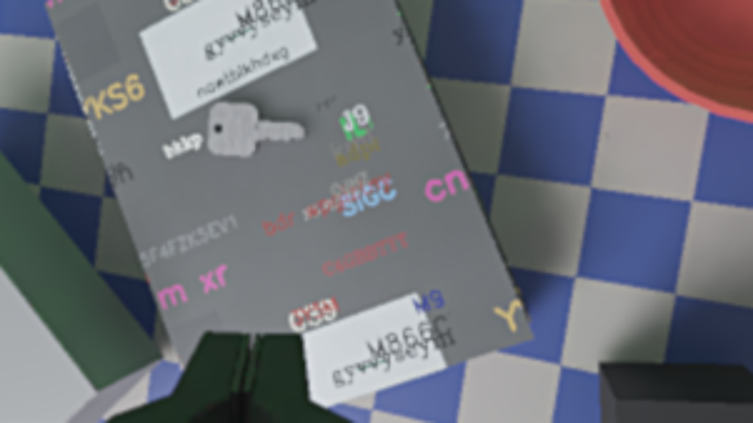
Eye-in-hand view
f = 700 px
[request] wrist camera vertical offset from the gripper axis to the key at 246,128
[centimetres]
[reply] up 1.8
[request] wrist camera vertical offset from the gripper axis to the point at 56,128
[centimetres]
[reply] up 0.5
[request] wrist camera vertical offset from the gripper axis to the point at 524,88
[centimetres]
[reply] up 3.3
